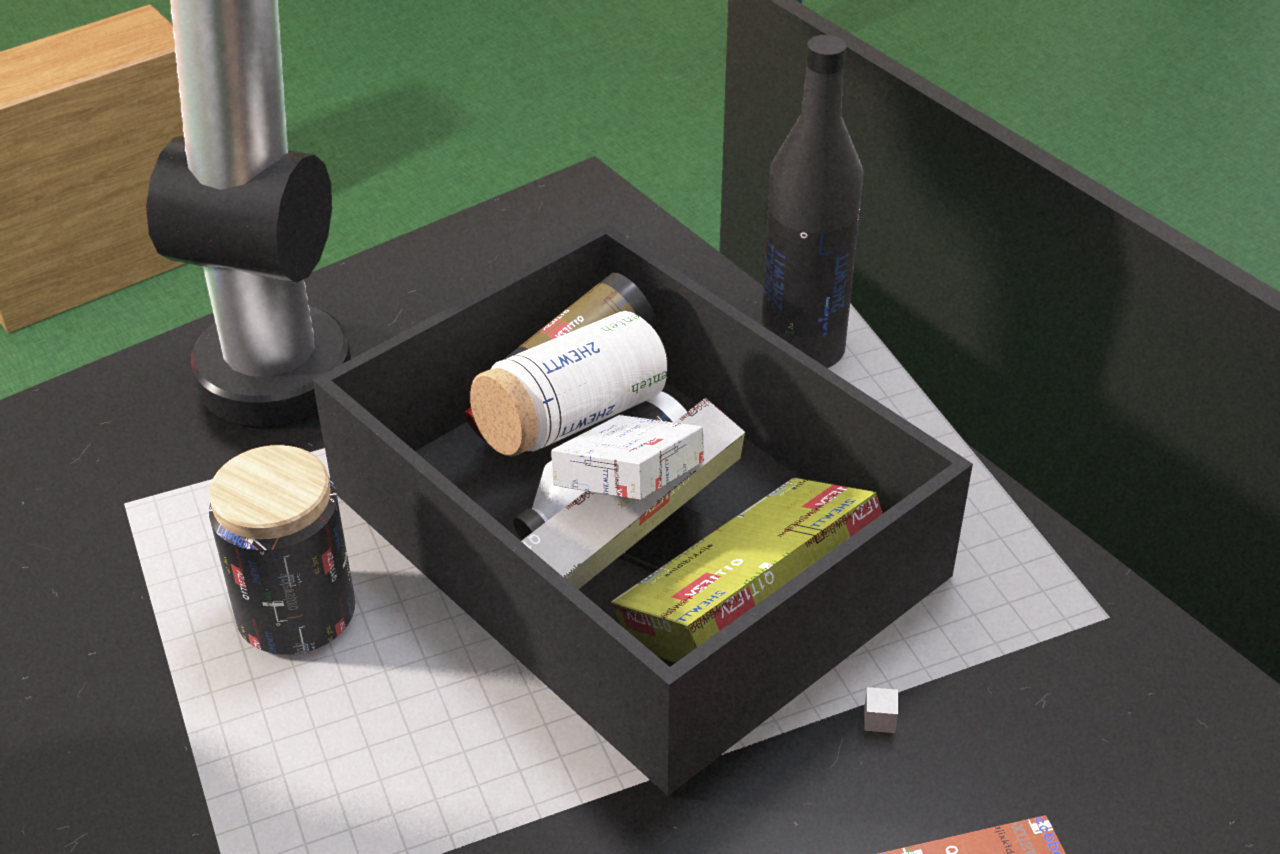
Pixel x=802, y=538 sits 1.22 metres from the camera.
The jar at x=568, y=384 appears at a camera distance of 1.23 metres.
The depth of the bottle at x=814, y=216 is 1.36 metres.
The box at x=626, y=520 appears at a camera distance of 1.22 metres.
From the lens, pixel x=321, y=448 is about 1.40 metres away.
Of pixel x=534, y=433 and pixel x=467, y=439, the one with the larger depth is pixel x=467, y=439.
